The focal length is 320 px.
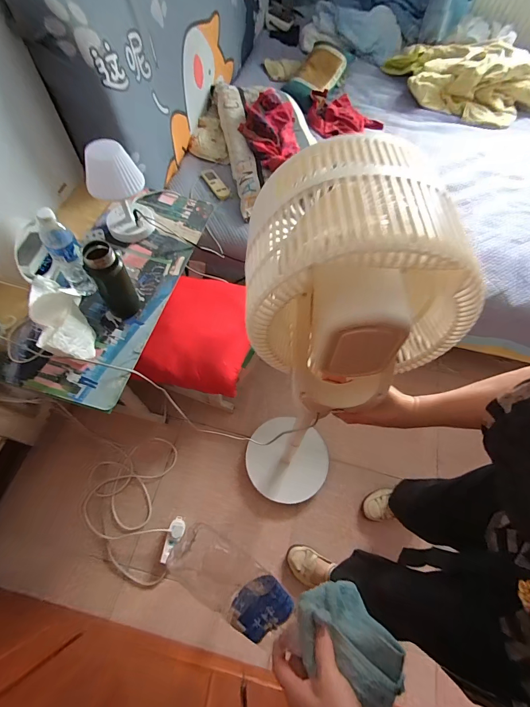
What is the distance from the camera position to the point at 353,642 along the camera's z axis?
0.382 metres

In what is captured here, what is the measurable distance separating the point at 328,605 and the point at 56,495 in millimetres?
994

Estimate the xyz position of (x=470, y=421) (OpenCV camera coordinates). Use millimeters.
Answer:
(275, 91, 430)

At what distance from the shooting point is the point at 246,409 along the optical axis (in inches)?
48.44

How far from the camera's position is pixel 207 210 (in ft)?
3.150

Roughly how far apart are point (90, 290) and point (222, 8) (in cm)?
131.9

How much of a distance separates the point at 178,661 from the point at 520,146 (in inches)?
88.42

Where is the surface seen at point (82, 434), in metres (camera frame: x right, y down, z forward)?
(-0.639, 0.285, 1.124)

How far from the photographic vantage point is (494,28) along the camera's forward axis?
161.8 cm

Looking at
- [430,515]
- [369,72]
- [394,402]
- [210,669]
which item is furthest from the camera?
[369,72]

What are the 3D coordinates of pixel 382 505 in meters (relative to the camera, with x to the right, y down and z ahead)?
(0.401, 0.519, 1.095)

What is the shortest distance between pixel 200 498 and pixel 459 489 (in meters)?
0.780

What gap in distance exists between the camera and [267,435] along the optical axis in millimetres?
1144

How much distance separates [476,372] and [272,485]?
96.6 centimetres

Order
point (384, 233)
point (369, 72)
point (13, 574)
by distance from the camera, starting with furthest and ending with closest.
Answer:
point (369, 72)
point (13, 574)
point (384, 233)

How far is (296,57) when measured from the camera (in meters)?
1.662

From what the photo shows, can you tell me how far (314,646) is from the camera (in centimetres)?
38.2

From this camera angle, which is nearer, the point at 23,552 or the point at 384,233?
the point at 384,233

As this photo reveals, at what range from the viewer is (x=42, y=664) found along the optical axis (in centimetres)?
66.4

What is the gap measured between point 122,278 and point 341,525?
1022 mm

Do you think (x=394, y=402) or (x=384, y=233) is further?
(x=394, y=402)

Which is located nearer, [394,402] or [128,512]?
[394,402]

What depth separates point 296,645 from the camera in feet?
1.343
